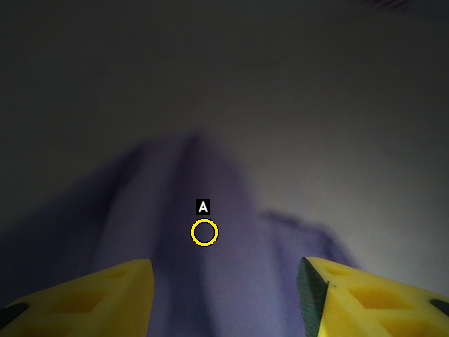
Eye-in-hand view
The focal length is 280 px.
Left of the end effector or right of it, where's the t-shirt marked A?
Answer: left
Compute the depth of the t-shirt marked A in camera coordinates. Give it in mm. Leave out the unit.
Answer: 274
